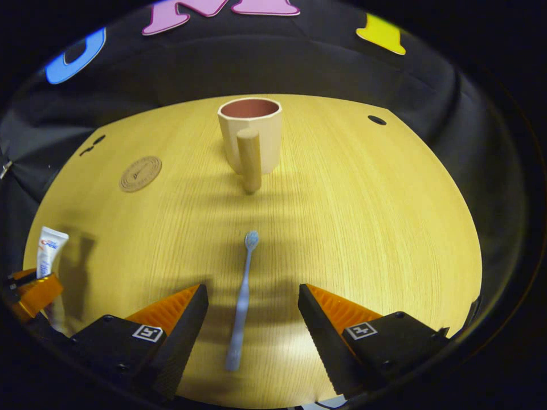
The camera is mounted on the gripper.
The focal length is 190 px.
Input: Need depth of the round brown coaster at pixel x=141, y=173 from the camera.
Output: 0.252 m
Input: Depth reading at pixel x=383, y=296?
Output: 0.156 m
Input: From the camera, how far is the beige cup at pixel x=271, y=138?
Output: 0.207 m
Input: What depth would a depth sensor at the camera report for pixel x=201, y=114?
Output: 0.371 m
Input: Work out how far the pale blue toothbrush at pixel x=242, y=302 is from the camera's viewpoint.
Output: 0.154 m
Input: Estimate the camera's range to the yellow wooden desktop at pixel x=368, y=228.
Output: 0.208 m
